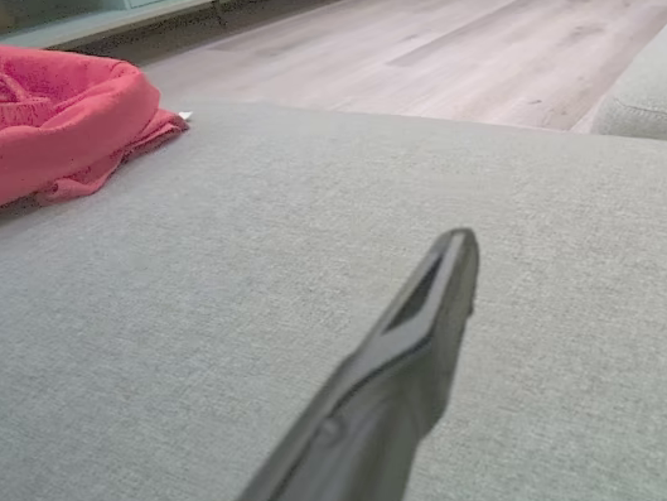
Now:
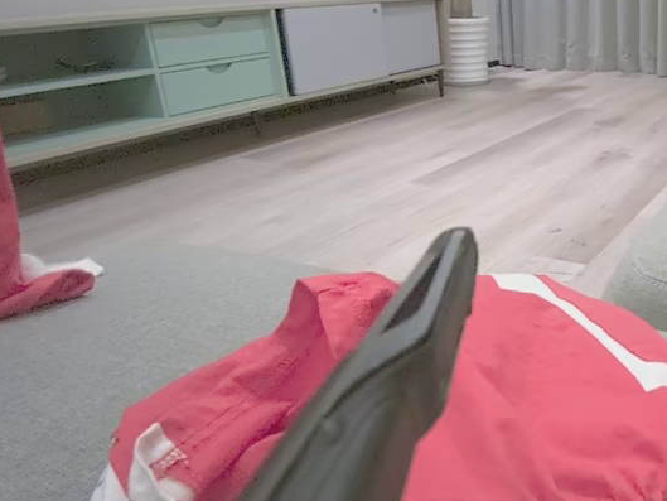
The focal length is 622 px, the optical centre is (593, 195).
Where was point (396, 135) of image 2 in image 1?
[365, 19]
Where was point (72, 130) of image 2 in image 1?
[33, 27]
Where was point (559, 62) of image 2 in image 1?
out of view
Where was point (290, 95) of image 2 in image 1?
out of view
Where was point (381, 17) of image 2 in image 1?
out of view
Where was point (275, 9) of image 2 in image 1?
out of view
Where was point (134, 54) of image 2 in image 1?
out of view
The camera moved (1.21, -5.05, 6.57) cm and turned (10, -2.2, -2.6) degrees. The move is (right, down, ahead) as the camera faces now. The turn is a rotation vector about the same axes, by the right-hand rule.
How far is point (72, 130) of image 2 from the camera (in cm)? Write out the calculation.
In image 1: (33, 27)
Lens distortion: too large to triangulate
Estimated depth ≈ 175.5 cm
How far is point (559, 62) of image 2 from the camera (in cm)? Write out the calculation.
In image 1: out of view, so can't triangulate
Estimated depth ≈ 393.8 cm
